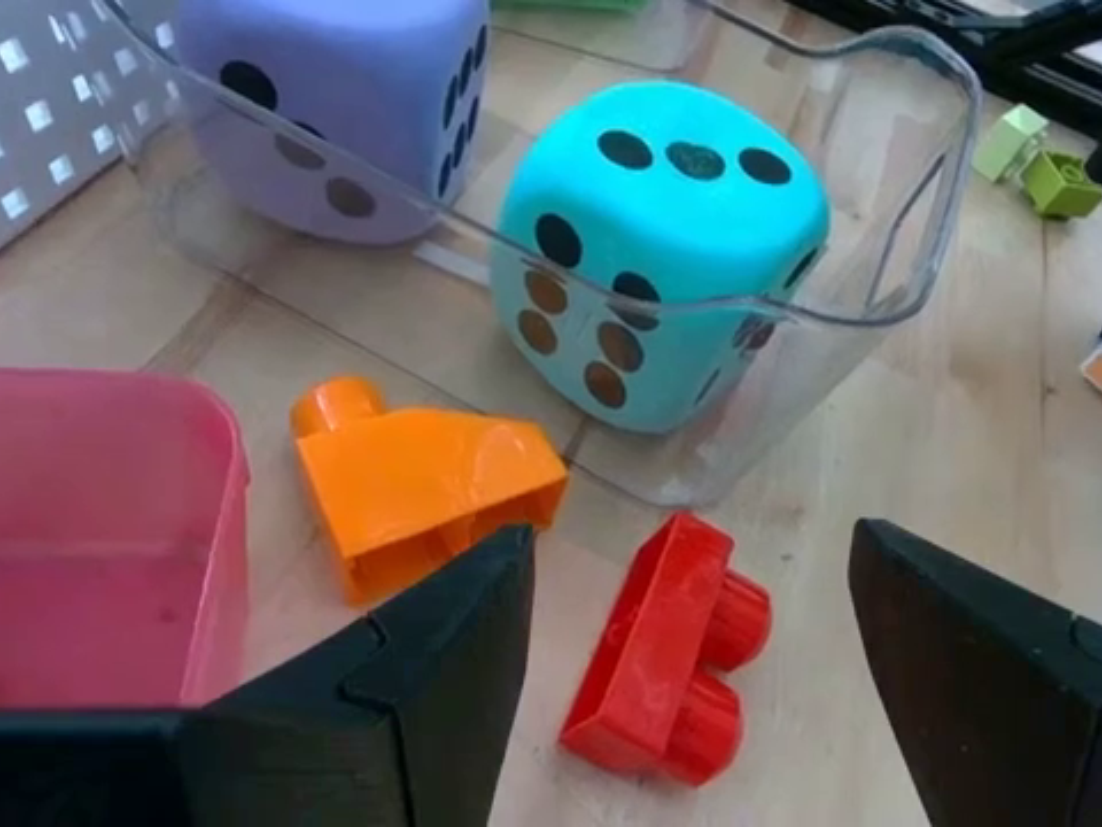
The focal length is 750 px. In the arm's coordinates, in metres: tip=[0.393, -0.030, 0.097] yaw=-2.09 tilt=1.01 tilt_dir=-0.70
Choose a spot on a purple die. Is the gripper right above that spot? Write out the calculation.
Purple die: at (338, 104)
Spot straight below the gripper: (574, 714)
Offset right in the image ≈ -0.089 m
Offset up in the image ≈ 0.159 m
Image right, in the arm's axes = (cos(yaw), sin(yaw)) = (cos(-2.09), sin(-2.09)) = (-0.496, -0.868)
Image up, in the arm's axes = (-sin(yaw), cos(yaw)) = (0.868, -0.496)
Move = offset right * image right + offset up * image up = -0.089 * (-0.496, -0.868) + 0.159 * (0.868, -0.496) = (0.182, -0.002) m
Target = tip + move = (0.393, -0.030) + (0.182, -0.002) = (0.575, -0.032) m
Length of the move = sqrt(0.182^2 + (-0.002)^2) = 0.182 m
Lined up (within 0.02 m)? 0.182 >= 0.02, so no
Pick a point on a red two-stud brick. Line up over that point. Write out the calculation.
Red two-stud brick: at (671, 651)
Spot straight below the gripper: (574, 714)
Offset right in the image ≈ 0.021 m
Offset up in the image ≈ 0.013 m
Image right, in the arm's axes = (cos(yaw), sin(yaw)) = (cos(-2.09), sin(-2.09)) = (-0.496, -0.868)
Image up, in the arm's axes = (-sin(yaw), cos(yaw)) = (0.868, -0.496)
Move = offset right * image right + offset up * image up = 0.021 * (-0.496, -0.868) + 0.013 * (0.868, -0.496) = (0.001, -0.025) m
Target = tip + move = (0.393, -0.030) + (0.001, -0.025) = (0.394, -0.055) m
Length of the move = sqrt(0.001^2 + (-0.025)^2) = 0.025 m
Lined up to begin with (within 0.02 m)? 0.025 >= 0.02, so no
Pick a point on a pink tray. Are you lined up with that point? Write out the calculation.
Pink tray: at (51, 518)
Spot straight below the gripper: (574, 714)
Offset right in the image ≈ -0.132 m
Offset up in the image ≈ 0.039 m
Image right, in the arm's axes = (cos(yaw), sin(yaw)) = (cos(-2.09), sin(-2.09)) = (-0.496, -0.868)
Image up, in the arm's axes = (-sin(yaw), cos(yaw)) = (0.868, -0.496)
Move = offset right * image right + offset up * image up = -0.132 * (-0.496, -0.868) + 0.039 * (0.868, -0.496) = (0.099, 0.095) m
Target = tip + move = (0.393, -0.030) + (0.099, 0.095) = (0.492, 0.065) m
Length of the move = sqrt(0.099^2 + 0.095^2) = 0.137 m
Lined up (within 0.02 m)? 0.137 >= 0.02, so no
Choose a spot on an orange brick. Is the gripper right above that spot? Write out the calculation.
Orange brick: at (423, 485)
Spot straight below the gripper: (574, 714)
Offset right in the image ≈ -0.045 m
Offset up in the image ≈ 0.053 m
Image right, in the arm's axes = (cos(yaw), sin(yaw)) = (cos(-2.09), sin(-2.09)) = (-0.496, -0.868)
Image up, in the arm's axes = (-sin(yaw), cos(yaw)) = (0.868, -0.496)
Move = offset right * image right + offset up * image up = -0.045 * (-0.496, -0.868) + 0.053 * (0.868, -0.496) = (0.068, 0.013) m
Target = tip + move = (0.393, -0.030) + (0.068, 0.013) = (0.461, -0.017) m
Length of the move = sqrt(0.068^2 + 0.013^2) = 0.069 m
Lined up (within 0.02 m)? 0.069 >= 0.02, so no
